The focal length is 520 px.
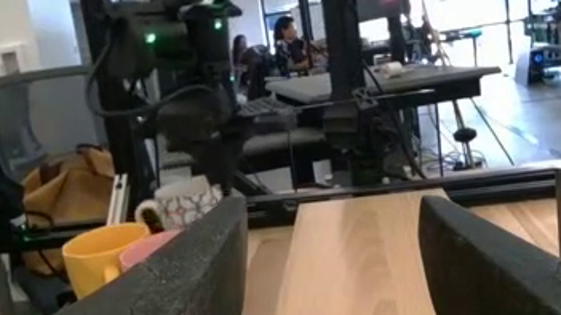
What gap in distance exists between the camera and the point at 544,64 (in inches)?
180.15

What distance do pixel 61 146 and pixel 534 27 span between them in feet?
14.179

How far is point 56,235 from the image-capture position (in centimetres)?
82.6

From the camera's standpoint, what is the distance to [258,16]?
4.155m

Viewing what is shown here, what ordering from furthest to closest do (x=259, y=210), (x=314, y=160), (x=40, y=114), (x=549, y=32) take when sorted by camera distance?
1. (x=549, y=32)
2. (x=40, y=114)
3. (x=314, y=160)
4. (x=259, y=210)

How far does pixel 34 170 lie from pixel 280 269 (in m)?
1.075

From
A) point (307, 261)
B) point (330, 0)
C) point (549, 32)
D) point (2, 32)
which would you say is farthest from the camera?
point (549, 32)

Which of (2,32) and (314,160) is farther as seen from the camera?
(2,32)

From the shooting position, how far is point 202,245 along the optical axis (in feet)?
0.268

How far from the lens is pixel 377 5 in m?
1.161

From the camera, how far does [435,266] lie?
0.316 ft

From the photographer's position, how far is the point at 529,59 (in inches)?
180.12

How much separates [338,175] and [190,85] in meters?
0.336

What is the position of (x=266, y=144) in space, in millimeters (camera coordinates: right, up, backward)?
(-29, 27, -1058)

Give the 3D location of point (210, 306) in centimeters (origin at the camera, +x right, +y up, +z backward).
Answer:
(-1.0, -2.1, -7.6)

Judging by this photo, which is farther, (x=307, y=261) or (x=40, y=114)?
(x=40, y=114)

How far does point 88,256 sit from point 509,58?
4.764m

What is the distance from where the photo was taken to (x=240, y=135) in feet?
1.917

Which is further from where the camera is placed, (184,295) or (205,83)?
(205,83)

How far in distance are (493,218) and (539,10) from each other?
4598mm

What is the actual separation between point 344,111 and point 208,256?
0.679 meters

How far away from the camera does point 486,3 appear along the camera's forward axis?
4.533m

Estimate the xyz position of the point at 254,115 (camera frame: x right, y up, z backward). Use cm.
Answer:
(-2.9, 4.8, -58.4)
